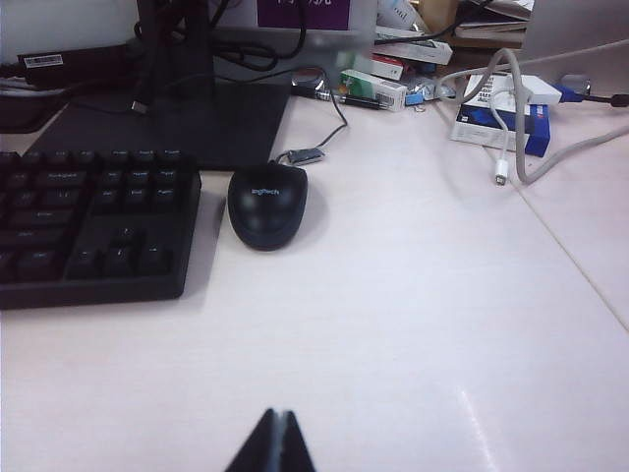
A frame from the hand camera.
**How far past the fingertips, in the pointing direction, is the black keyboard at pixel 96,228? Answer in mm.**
Roughly 193mm.

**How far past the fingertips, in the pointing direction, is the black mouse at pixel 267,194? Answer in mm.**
Roughly 238mm.

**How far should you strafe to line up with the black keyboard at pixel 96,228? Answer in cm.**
Looks like 14.0cm left.

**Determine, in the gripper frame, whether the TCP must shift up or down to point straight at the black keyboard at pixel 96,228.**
You'd move down.

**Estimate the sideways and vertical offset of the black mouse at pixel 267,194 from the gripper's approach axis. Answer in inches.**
Go 1.3in left and 2.1in down.

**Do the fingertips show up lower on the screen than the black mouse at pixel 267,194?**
Yes.

